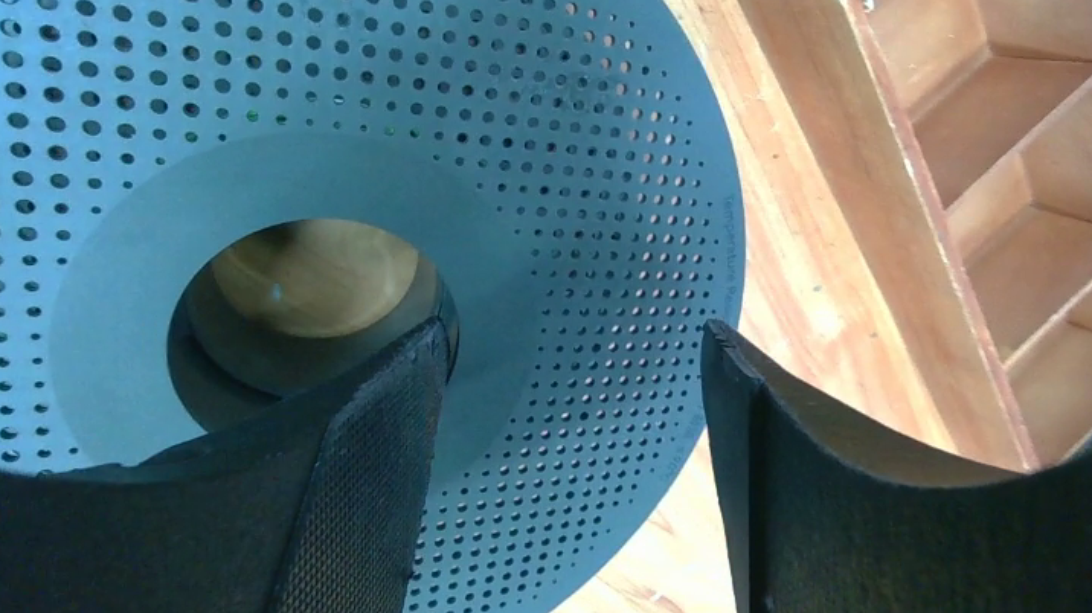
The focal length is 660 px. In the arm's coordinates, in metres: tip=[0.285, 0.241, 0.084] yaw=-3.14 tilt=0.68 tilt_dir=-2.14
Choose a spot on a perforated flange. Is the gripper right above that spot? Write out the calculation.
Perforated flange: at (395, 58)
Going straight down, the gripper lands at: (565, 323)
Gap right in the picture ≈ -0.033 m
Gap up in the picture ≈ 0.061 m
Picture right, in the arm's axes = (cos(yaw), sin(yaw)) = (cos(-3.14), sin(-3.14)) = (-1.000, -0.002)
Picture up, in the arm's axes = (-sin(yaw), cos(yaw)) = (0.002, -1.000)
Move = gap right × picture right + gap up × picture up = -0.033 × (-1.000, -0.002) + 0.061 × (0.002, -1.000) = (0.033, -0.061) m
Goal = tip + move = (0.285, 0.241) + (0.033, -0.061) = (0.318, 0.180) m
Distance to move = √(0.033² + (-0.061)²) = 0.069 m
Lined up (within 0.02 m)? 0.069 ≥ 0.02, so no
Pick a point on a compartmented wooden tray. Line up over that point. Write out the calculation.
Compartmented wooden tray: at (1005, 28)
Going straight down, the gripper lands at: (565, 323)
Gap right in the picture ≈ 0.196 m
Gap up in the picture ≈ 0.070 m
Picture right, in the arm's axes = (cos(yaw), sin(yaw)) = (cos(-3.14), sin(-3.14)) = (-1.000, -0.002)
Picture up, in the arm's axes = (-sin(yaw), cos(yaw)) = (0.002, -1.000)
Move = gap right × picture right + gap up × picture up = 0.196 × (-1.000, -0.002) + 0.070 × (0.002, -1.000) = (-0.196, -0.070) m
Goal = tip + move = (0.285, 0.241) + (-0.196, -0.070) = (0.089, 0.171) m
Distance to move = √((-0.196)² + (-0.070)²) = 0.208 m
Lined up already (within 0.02 m)? 0.208 ≥ 0.02, so no
